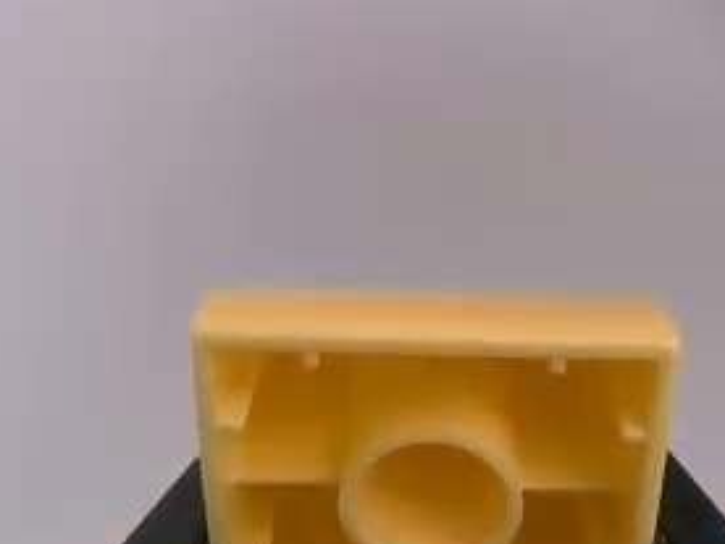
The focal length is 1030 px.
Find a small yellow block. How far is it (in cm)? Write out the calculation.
Location: (432, 469)
Opposite edges: (208, 521), (652, 521)
Apparent span = 652 - 208 = 444 px
Actual span: about 3.3 cm
Depth = focal length * actual span / apparent span = 1030 * 3.3 / 444 = 7.7 cm
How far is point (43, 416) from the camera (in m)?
0.289
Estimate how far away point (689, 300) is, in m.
0.379
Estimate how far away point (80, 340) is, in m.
0.305
